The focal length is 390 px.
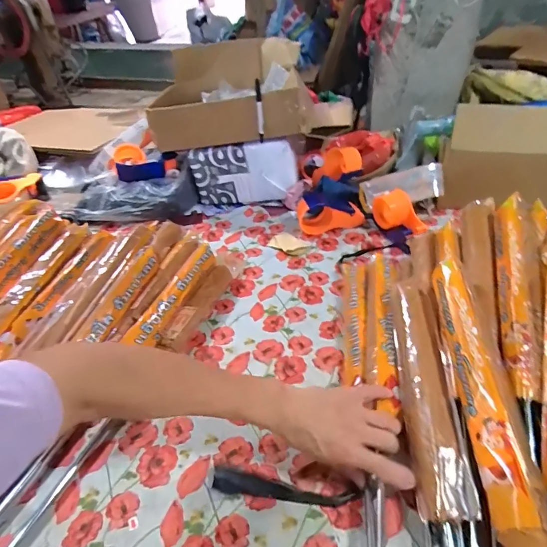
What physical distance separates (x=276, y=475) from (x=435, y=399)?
214 millimetres

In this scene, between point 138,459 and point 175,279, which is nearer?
point 138,459

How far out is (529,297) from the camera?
51.1 centimetres

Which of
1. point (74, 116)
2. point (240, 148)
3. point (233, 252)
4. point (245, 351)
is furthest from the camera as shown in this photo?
point (74, 116)

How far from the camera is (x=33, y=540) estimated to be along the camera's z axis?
17.19 inches

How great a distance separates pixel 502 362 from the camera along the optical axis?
46.8 cm

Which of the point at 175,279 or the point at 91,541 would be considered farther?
the point at 175,279

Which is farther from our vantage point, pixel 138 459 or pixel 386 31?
pixel 386 31

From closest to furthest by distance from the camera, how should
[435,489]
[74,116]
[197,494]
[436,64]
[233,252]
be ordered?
[435,489], [197,494], [233,252], [436,64], [74,116]

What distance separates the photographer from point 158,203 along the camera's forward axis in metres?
0.961

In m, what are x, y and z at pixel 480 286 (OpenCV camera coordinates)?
(0.294, 0.018, 0.561)

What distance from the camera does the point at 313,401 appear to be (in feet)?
1.459

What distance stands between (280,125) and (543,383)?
2.240 ft

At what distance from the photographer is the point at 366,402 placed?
1.582ft

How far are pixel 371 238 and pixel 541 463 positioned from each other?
0.547 meters

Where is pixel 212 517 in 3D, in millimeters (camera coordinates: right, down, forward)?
(-69, 275, 445)

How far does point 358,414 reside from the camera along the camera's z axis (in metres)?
0.438

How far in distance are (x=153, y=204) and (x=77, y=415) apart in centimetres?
68.8

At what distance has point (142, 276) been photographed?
2.184 ft

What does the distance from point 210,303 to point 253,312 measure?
7.8 centimetres

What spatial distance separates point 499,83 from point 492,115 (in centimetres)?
34.9

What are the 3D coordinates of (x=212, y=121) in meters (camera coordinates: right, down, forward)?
(-0.144, -0.362, 0.940)

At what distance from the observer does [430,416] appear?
0.460 meters
